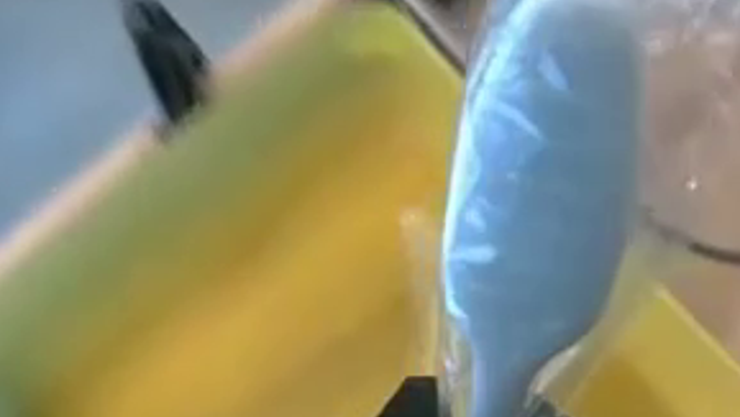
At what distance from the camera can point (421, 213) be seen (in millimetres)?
295

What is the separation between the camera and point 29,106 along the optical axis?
4.795 ft

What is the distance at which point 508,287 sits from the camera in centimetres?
8.1

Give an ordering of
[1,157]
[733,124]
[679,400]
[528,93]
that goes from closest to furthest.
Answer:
[528,93] < [679,400] < [733,124] < [1,157]

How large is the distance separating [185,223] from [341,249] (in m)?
0.055

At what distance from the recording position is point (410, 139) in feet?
0.994

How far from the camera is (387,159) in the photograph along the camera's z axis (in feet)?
0.998

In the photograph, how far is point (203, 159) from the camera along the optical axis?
0.267m

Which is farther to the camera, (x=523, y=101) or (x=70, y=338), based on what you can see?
(x=70, y=338)

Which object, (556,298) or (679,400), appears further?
(679,400)

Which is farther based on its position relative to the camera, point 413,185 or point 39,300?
point 413,185

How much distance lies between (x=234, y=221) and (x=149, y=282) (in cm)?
3.7

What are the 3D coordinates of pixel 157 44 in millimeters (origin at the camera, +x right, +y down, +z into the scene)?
(-76, -58, 305)

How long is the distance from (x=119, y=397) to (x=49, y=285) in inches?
2.14

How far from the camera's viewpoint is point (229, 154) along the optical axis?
274 mm

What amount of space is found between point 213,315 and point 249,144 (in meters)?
0.066

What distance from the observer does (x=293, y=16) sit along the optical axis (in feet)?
1.078

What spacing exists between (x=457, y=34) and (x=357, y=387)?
137mm

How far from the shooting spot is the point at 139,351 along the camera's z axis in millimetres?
299

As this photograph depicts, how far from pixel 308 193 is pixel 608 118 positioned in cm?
23.1

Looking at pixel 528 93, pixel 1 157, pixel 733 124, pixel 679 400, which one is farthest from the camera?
pixel 1 157

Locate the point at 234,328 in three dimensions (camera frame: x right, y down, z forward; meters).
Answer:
(-0.048, 0.043, 0.295)

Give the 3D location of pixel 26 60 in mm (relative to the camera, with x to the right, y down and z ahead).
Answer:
(-604, -259, 1503)
